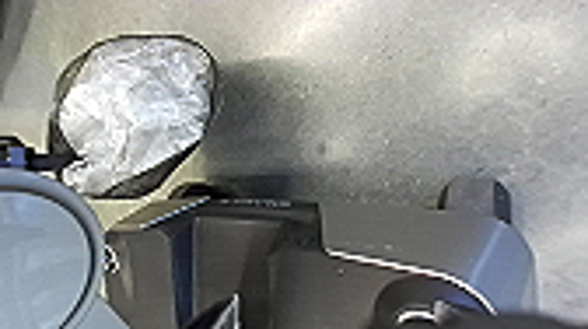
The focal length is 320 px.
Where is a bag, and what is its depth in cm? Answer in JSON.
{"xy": [134, 110], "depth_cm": 42.6}
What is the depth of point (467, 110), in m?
0.459
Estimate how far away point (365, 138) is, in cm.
55.0
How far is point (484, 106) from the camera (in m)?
0.446
